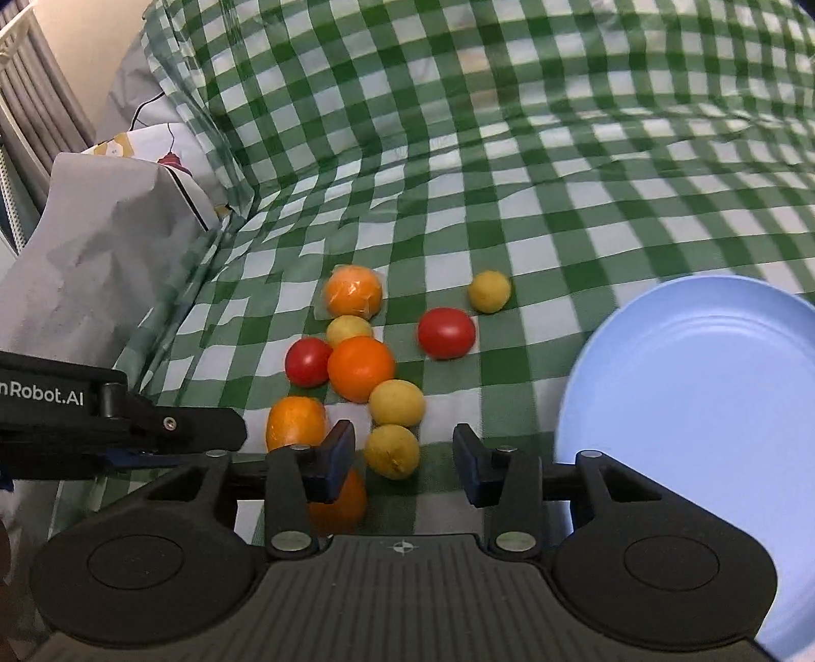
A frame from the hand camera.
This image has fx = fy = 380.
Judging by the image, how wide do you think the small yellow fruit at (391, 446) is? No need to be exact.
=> Approx. 0.03 metres
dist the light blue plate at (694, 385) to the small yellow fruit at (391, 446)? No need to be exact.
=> Approx. 0.15 metres
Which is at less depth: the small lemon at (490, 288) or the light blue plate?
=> The light blue plate
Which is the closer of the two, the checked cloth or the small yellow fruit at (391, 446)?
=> The small yellow fruit
